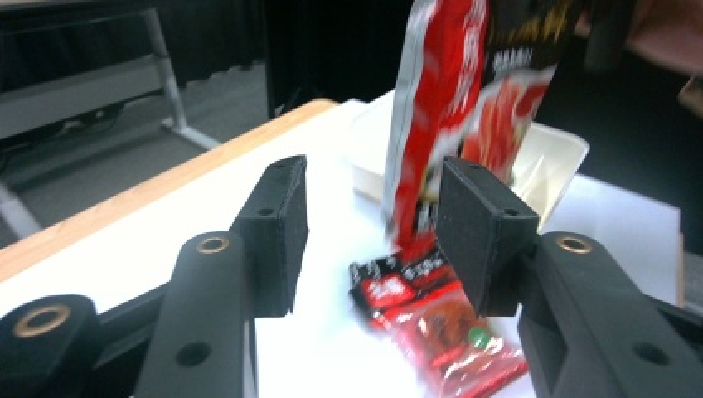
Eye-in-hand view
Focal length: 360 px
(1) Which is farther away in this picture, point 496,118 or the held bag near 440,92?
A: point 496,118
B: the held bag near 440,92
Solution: A
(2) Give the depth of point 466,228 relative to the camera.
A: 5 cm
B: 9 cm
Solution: B
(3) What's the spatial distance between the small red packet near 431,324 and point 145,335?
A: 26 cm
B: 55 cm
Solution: A
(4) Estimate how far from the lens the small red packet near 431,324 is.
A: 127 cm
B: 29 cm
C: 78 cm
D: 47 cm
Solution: B
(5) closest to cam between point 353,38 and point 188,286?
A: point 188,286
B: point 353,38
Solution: A
